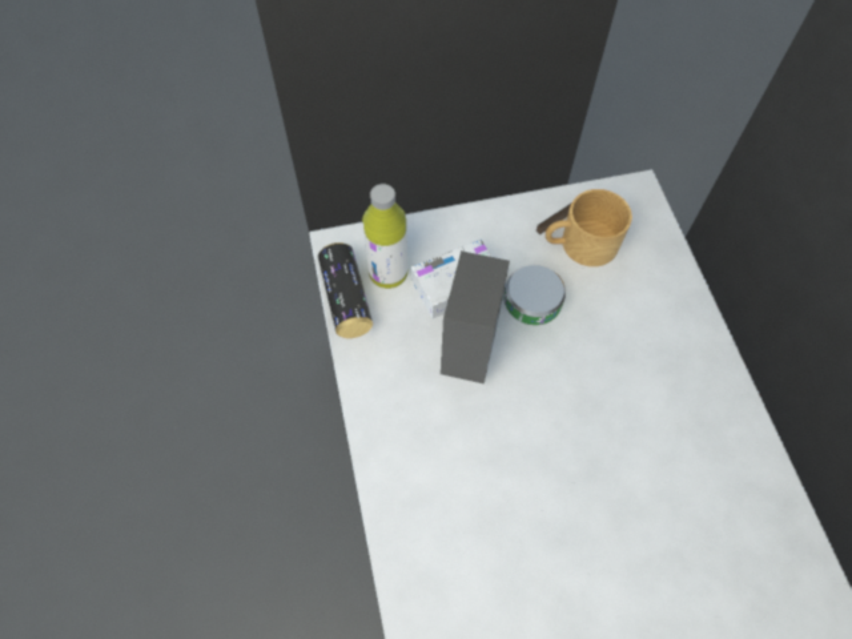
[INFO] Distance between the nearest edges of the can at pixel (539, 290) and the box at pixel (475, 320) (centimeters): 2.1
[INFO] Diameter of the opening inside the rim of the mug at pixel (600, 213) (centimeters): 8.1
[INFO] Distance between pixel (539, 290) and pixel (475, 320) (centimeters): 20.1
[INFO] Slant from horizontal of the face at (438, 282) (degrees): 0
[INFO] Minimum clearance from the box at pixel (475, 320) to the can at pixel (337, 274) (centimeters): 10.5
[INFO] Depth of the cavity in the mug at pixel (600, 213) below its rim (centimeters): 7.2
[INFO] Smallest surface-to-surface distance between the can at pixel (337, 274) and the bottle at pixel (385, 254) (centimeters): 1.4
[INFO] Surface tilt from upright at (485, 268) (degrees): 90
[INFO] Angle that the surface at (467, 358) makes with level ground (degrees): 90
